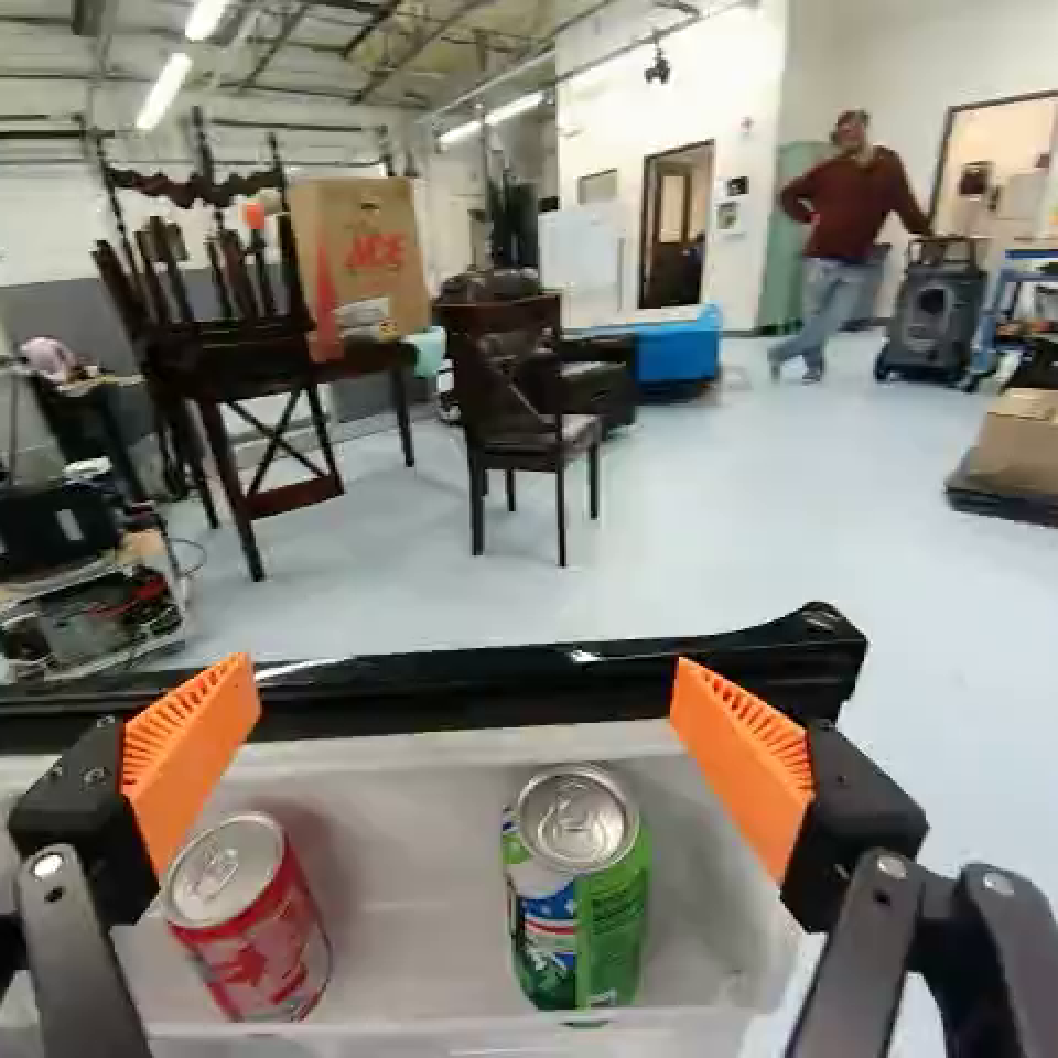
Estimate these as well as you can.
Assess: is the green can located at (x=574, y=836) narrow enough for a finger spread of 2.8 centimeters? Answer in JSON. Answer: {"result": false}
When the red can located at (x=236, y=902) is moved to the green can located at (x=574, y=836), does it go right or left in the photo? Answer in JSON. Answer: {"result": "right"}
